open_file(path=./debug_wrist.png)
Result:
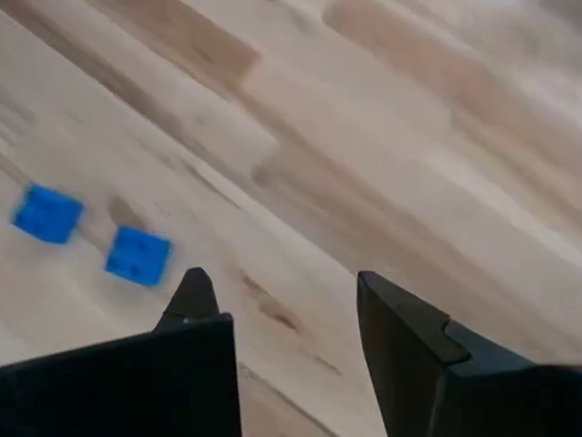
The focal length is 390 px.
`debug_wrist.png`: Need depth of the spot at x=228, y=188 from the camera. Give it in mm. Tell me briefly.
Depth: 277 mm.

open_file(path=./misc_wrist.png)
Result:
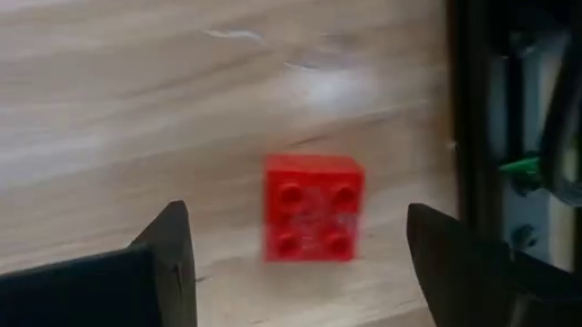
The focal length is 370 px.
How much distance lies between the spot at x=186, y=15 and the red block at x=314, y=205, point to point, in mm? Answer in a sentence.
It's about 73 mm.

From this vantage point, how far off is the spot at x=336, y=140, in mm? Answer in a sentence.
The spot at x=336, y=140 sits about 136 mm away.

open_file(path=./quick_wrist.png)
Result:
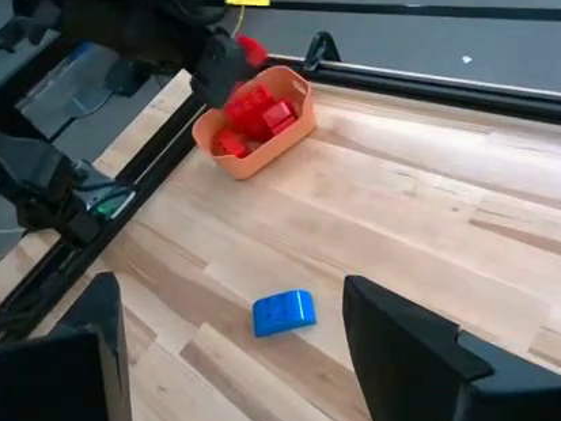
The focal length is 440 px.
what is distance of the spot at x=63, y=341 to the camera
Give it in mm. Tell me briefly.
About 45 mm.

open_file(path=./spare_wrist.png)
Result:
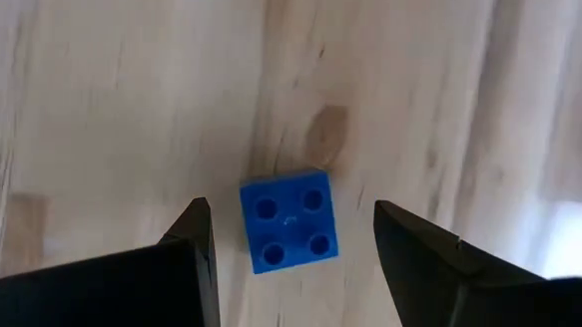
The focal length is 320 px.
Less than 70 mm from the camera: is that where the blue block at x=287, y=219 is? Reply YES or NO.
NO

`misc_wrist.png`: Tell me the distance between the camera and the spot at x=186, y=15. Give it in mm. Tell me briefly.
Approximately 117 mm.

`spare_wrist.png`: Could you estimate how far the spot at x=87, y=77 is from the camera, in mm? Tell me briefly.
About 118 mm from the camera.

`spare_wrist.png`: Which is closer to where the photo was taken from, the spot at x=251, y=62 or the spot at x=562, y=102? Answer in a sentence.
It looks like the spot at x=251, y=62 is nearer.

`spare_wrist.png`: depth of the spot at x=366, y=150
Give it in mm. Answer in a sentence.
I'd say 138 mm.

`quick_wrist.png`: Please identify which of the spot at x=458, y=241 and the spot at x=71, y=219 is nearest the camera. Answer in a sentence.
The spot at x=458, y=241 is in front.

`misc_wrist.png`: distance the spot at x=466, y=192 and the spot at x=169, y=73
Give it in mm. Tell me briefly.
Estimated: 120 mm.

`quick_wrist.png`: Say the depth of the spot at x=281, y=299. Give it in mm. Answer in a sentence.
The depth is 435 mm.

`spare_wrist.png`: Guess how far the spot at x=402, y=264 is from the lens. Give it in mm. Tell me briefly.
About 85 mm from the camera.

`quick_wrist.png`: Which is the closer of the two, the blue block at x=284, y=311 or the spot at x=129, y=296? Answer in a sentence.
The blue block at x=284, y=311 sits closer.

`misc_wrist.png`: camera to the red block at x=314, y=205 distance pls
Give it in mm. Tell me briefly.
Around 115 mm.

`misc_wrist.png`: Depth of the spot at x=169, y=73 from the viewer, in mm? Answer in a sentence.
I'd estimate 121 mm.

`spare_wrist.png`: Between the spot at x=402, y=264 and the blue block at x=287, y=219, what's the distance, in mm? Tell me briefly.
About 42 mm, straight-line.

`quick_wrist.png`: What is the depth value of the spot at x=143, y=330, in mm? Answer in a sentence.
I'd estimate 498 mm.

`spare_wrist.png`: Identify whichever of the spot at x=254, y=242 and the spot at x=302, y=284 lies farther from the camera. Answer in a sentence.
It would be the spot at x=302, y=284.

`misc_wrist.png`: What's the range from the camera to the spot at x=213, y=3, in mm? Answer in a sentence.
It's about 117 mm away.

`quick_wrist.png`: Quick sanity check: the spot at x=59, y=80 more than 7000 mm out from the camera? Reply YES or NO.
NO

